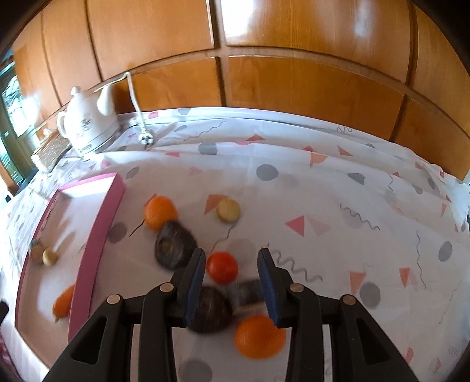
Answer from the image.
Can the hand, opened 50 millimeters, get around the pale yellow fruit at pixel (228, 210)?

yes

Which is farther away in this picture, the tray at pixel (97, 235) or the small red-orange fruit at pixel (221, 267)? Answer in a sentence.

I'd go with the tray.

